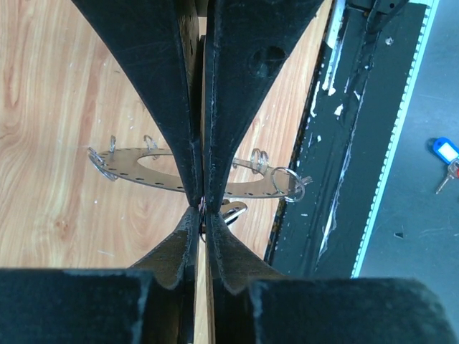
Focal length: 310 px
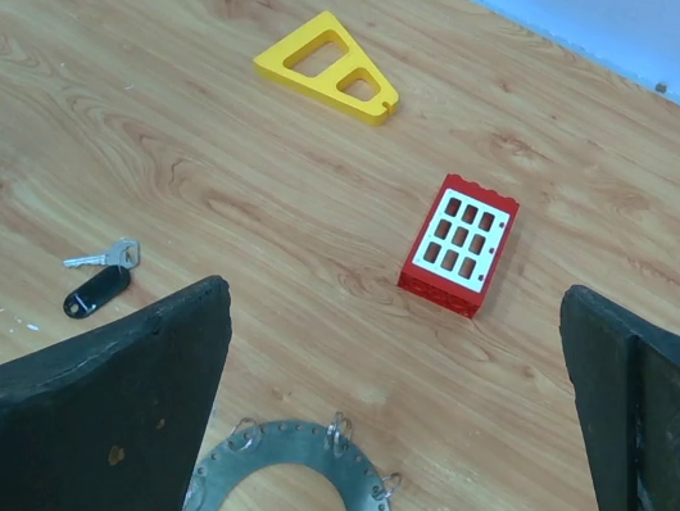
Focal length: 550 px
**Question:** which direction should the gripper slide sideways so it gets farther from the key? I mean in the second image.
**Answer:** right

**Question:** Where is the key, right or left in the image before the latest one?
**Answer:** right

